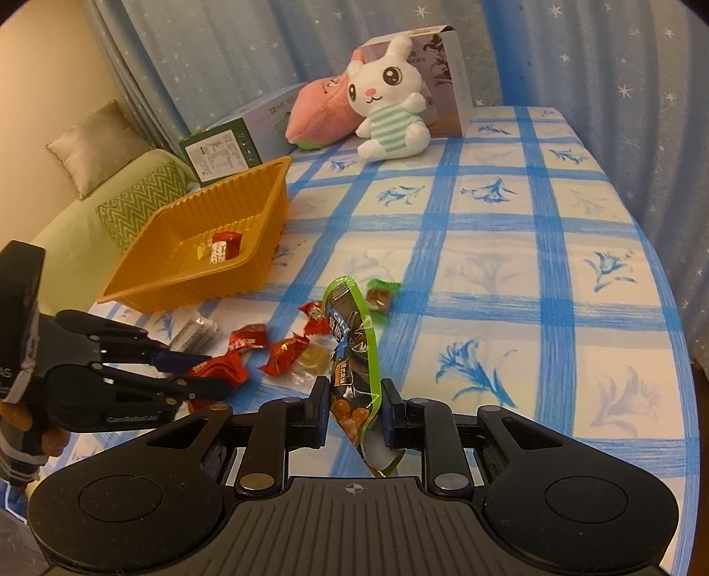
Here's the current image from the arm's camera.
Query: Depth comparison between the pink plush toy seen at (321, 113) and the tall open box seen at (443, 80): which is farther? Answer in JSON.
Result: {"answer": "pink plush toy"}
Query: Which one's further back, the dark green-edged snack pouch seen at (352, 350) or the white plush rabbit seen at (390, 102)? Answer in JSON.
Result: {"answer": "white plush rabbit"}
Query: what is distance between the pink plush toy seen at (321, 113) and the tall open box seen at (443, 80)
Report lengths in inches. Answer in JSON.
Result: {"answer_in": 8.8}
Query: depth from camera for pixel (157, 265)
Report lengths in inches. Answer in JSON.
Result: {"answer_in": 17.8}
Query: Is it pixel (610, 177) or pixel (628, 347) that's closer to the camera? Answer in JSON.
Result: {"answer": "pixel (628, 347)"}
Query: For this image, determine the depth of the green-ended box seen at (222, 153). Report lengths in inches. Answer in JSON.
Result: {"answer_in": 22.6}
